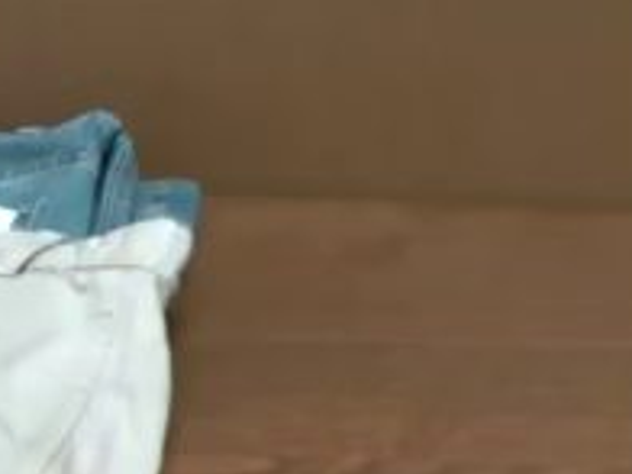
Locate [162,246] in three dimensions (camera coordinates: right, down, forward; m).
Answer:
(-0.064, 0.005, 0.471)

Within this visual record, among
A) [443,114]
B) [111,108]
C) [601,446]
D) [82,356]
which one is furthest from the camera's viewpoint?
[111,108]

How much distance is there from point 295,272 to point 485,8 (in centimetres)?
17.6

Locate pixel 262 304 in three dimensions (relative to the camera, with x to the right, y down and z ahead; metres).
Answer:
(-0.024, 0.034, 0.518)

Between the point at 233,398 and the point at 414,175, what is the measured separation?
0.225m

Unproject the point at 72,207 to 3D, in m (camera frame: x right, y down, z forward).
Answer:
(-0.114, -0.012, 0.527)

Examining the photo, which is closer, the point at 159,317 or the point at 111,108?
the point at 159,317

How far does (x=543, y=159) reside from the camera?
60.1 cm

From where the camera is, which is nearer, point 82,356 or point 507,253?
point 82,356

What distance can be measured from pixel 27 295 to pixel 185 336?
0.076m

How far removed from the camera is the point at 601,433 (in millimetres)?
404

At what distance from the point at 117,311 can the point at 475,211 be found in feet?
0.796

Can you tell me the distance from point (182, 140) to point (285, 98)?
69 millimetres

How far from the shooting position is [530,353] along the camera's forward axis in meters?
0.462

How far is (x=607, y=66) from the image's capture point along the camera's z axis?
57.1 cm

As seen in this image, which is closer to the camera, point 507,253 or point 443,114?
point 507,253

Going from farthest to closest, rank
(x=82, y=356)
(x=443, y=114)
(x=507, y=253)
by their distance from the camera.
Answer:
(x=443, y=114) > (x=507, y=253) > (x=82, y=356)

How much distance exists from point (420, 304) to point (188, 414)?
0.132 metres

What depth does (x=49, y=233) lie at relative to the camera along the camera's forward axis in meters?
0.498

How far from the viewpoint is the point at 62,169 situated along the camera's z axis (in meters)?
0.552

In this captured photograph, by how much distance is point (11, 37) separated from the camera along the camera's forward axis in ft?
2.091

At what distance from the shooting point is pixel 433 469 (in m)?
0.390

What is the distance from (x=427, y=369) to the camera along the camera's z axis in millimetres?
456
